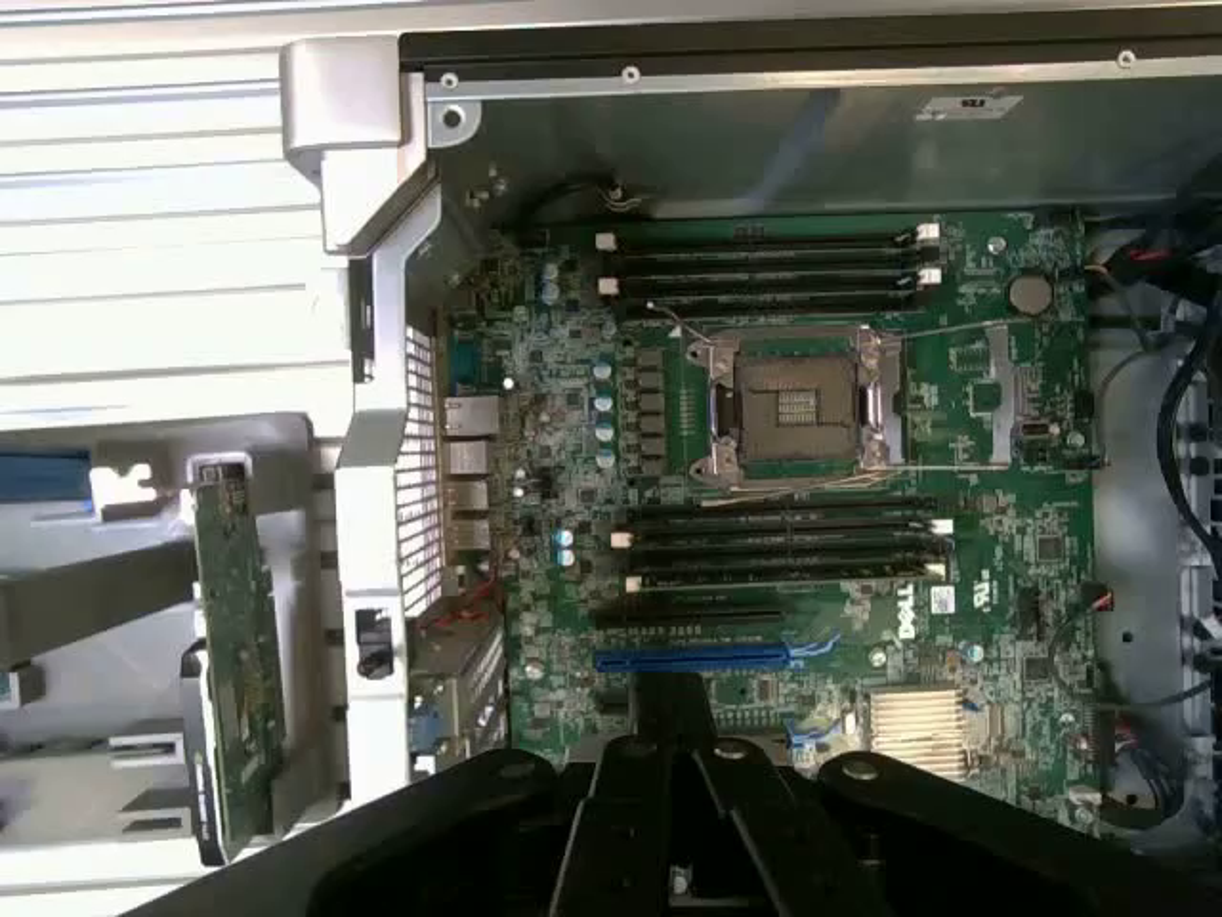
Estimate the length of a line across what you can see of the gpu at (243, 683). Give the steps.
Physical span ≈ 16.1 cm
Endpoints: (226, 462), (255, 833)
Span in the image = √((255 - 226)² + (833 - 462)²) = 372 px
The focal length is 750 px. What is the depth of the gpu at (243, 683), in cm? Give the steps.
Distance = focal length × physical span / span in the image = 750 × 16.1 / 372 = 32.5 cm
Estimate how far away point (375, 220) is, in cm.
20.9
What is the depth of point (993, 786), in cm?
35.9
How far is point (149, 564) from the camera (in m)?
0.338
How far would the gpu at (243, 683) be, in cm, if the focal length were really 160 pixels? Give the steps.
Distance = focal length × physical span / span in the image = 160 × 16.1 / 372 = 6.9 cm
